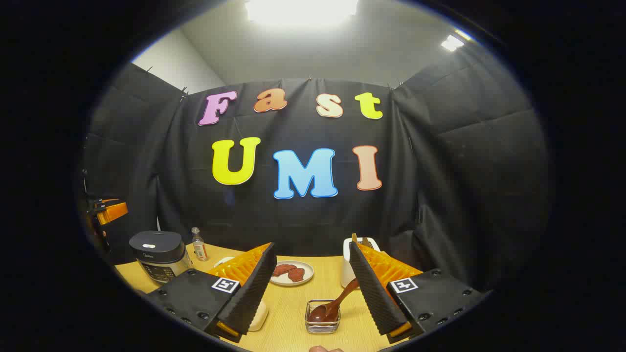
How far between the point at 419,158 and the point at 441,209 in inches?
15.30

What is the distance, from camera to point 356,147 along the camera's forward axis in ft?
2.993

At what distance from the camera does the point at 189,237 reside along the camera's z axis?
0.684 meters

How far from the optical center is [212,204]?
2.571ft

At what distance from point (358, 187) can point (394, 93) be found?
0.957 m

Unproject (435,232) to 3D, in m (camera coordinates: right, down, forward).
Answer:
(0.699, 0.346, 0.648)

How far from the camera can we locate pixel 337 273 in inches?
21.60

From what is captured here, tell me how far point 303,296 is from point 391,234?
27.59 inches

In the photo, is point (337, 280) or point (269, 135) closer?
point (337, 280)

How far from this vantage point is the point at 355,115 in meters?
0.951

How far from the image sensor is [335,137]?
2.999 ft

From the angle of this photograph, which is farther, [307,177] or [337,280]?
[307,177]

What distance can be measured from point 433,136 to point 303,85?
0.965 metres

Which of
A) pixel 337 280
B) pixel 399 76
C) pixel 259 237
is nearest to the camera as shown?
pixel 337 280

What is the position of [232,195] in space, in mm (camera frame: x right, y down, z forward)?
(-474, 103, 807)

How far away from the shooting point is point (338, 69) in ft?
5.428

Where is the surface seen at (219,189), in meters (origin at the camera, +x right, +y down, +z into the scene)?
(-0.561, 0.070, 0.799)

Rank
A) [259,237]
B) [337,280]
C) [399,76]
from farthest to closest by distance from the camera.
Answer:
1. [399,76]
2. [259,237]
3. [337,280]

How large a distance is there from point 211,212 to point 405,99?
1.589m

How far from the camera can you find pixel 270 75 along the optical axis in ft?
5.728

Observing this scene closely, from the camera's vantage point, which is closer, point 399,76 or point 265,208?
point 265,208

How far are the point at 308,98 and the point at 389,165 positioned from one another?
0.741 metres

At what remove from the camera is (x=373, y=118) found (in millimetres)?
957
